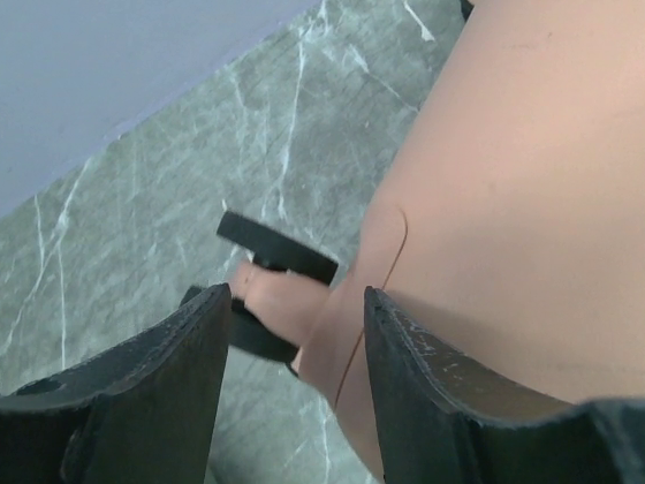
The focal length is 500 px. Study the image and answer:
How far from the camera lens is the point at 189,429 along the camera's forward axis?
0.088 m

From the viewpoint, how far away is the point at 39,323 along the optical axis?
44.7 cm

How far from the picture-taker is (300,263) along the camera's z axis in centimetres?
17.2

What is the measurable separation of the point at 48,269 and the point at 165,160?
14.9 cm

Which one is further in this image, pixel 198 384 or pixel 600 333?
pixel 600 333

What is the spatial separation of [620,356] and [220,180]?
361 millimetres

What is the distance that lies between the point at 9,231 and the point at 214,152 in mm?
223

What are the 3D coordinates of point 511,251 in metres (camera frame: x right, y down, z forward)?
(0.054, 0.003, 0.142)

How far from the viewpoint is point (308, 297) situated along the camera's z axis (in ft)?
0.546

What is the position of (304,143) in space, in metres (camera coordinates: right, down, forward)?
(-0.015, -0.083, 0.421)

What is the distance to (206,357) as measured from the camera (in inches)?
3.94

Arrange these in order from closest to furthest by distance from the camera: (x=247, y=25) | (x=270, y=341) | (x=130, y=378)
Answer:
(x=130, y=378), (x=270, y=341), (x=247, y=25)

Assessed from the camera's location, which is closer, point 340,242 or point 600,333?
point 600,333

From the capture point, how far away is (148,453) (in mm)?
67

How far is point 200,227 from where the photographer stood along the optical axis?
0.428 m

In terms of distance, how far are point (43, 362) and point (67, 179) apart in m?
0.172

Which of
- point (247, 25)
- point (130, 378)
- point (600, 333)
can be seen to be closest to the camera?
point (130, 378)

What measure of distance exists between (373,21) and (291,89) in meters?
0.092

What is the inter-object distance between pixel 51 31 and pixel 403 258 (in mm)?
341

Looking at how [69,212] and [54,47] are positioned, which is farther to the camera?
[69,212]

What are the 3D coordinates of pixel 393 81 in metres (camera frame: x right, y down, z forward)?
(0.059, -0.134, 0.413)

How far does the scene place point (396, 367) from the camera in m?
0.088

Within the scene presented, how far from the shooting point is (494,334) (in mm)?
135
